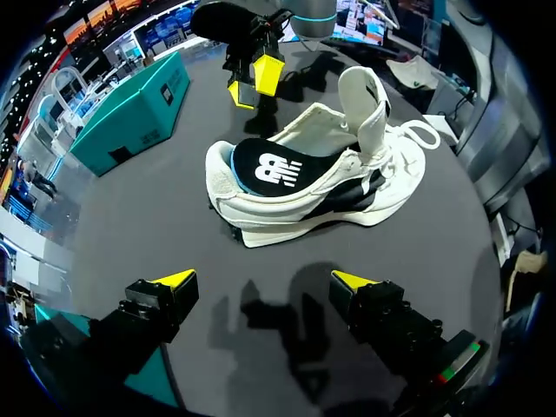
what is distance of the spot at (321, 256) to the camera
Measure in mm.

Close to 204 mm.

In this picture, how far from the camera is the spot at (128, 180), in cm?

It's roughly 31.9 cm from the lens.

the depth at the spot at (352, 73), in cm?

It's roughly 10.4 cm from the lens.

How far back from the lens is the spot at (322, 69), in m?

Estimated at 0.421 m.

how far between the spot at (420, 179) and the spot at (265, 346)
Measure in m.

The distance is about 0.282 m.

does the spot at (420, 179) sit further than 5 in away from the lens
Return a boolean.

true

